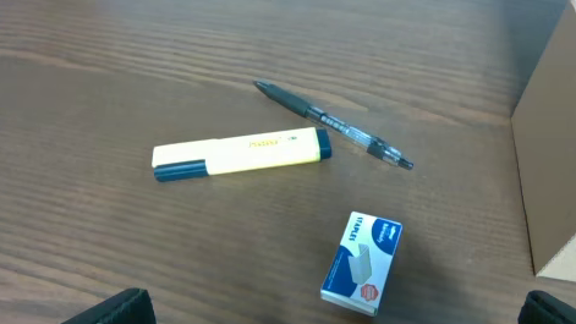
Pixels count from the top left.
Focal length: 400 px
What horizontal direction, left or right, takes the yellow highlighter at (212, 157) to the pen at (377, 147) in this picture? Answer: right
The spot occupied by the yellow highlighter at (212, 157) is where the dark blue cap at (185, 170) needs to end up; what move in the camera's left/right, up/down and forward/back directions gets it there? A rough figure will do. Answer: 17 mm to the right; 9 mm up; 2 mm forward
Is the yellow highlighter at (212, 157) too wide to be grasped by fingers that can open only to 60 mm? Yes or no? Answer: no
